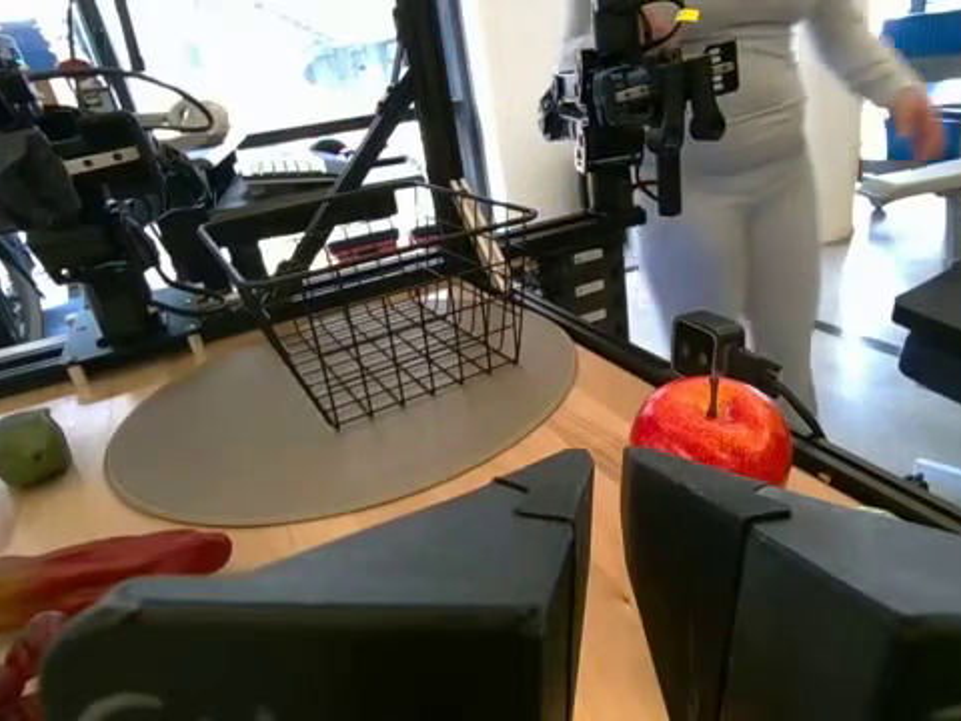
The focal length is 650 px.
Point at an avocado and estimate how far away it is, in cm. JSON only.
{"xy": [25, 447], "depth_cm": 44.2}
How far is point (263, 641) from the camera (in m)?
0.035
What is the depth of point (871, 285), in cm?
268.9
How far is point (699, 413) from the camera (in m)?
0.321
